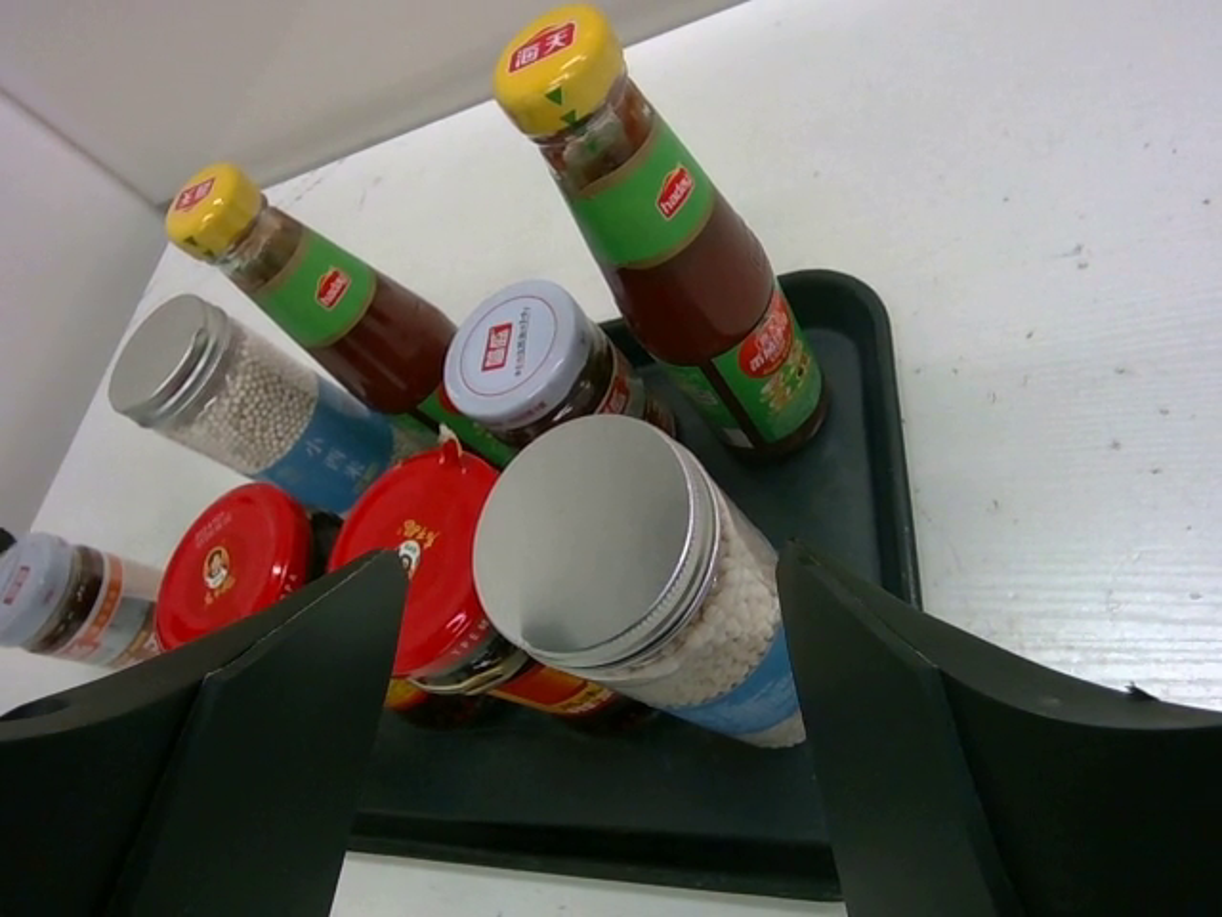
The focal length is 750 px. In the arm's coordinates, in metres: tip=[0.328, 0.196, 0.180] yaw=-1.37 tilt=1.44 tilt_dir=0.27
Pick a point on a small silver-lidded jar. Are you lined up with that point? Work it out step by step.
Small silver-lidded jar: at (621, 568)
Spot straight below the gripper: (612, 579)
Gap right in the image ≈ 0.002 m
Gap up in the image ≈ 0.003 m
Image right, in the arm's axes = (cos(yaw), sin(yaw)) = (cos(-1.37), sin(-1.37)) = (0.199, -0.980)
Image up, in the arm's axes = (-sin(yaw), cos(yaw)) = (0.980, 0.199)
Move = gap right × image right + gap up × image up = 0.002 × (0.199, -0.980) + 0.003 × (0.980, 0.199) = (0.003, -0.001) m
New position = tip + move = (0.328, 0.196) + (0.003, -0.001) = (0.331, 0.195) m
Length of the move = √(0.003² + (-0.001)²) = 0.003 m
Lined up (within 0.02 m)? 0.003 < 0.02, so yes
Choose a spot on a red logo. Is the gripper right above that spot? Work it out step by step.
Red logo: at (676, 186)
Spot straight below the gripper: (612, 579)
Gap right in the image ≈ 0.020 m
Gap up in the image ≈ 0.113 m
Image right, in the arm's axes = (cos(yaw), sin(yaw)) = (cos(-1.37), sin(-1.37)) = (0.199, -0.980)
Image up, in the arm's axes = (-sin(yaw), cos(yaw)) = (0.980, 0.199)
Move = gap right × image right + gap up × image up = 0.020 × (0.199, -0.980) + 0.113 × (0.980, 0.199) = (0.115, 0.003) m
New position = tip + move = (0.328, 0.196) + (0.115, 0.003) = (0.443, 0.199) m
Length of the move = √(0.115² + 0.003²) = 0.115 m
Lined up (within 0.02 m)? 0.115 ≥ 0.02, so no
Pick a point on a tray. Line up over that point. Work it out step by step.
Tray: at (669, 803)
Spot straight below the gripper: (612, 579)
Gap right in the image ≈ -0.059 m (measured in the arm's xy plane; from this camera angle, the point appears right of the landing spot)
Gap up in the image ≈ -0.023 m
Image right, in the arm's axes = (cos(yaw), sin(yaw)) = (cos(-1.37), sin(-1.37)) = (0.199, -0.980)
Image up, in the arm's axes = (-sin(yaw), cos(yaw)) = (0.980, 0.199)
Move = gap right × image right + gap up × image up = -0.059 × (0.199, -0.980) + (-0.023) × (0.980, 0.199) = (-0.034, 0.053) m
New position = tip + move = (0.328, 0.196) + (-0.034, 0.053) = (0.294, 0.249) m
Length of the move = √((-0.034)² + 0.053²) = 0.063 m
Already lined up (within 0.02 m)? 0.063 ≥ 0.02, so no
